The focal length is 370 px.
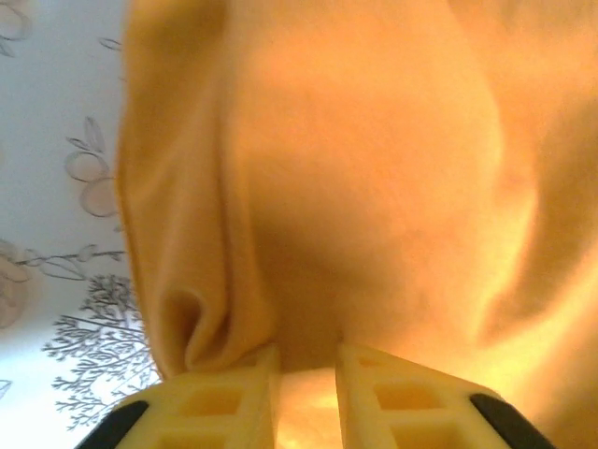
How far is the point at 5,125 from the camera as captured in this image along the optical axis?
9.8 centimetres

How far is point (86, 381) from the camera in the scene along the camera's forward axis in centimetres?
11.1

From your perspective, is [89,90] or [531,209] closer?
[89,90]

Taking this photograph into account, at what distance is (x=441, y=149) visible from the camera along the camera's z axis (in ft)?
0.402

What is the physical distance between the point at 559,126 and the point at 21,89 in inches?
7.20

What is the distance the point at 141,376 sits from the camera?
0.384 feet

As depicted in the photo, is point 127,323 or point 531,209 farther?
point 531,209

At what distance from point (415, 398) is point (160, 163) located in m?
0.088

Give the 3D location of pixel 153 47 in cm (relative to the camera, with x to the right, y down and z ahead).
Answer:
(-4.4, -5.2, 10.6)

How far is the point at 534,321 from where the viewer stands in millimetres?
137

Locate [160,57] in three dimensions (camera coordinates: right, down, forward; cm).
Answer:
(-4.2, -4.9, 10.7)

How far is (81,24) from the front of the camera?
10.4 cm

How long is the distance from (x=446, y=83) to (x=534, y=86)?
1.68 inches

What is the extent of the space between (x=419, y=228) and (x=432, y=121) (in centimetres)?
3.6

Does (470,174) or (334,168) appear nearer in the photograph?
(334,168)

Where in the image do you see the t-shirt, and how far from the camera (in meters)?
(374, 187), 0.112 meters

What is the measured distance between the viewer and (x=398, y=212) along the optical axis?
11.5 cm

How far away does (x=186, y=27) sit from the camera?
0.347 ft
